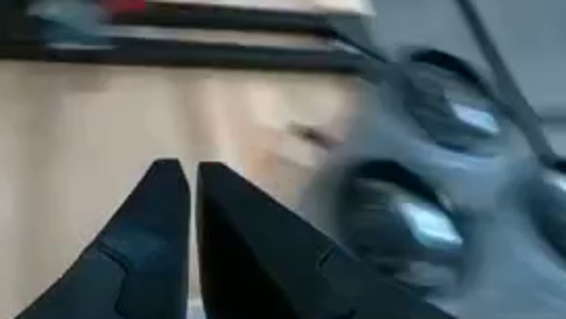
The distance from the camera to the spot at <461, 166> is 27.8 centimeters.
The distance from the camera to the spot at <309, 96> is 70.0 centimeters.
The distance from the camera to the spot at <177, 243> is 7.8 centimeters.
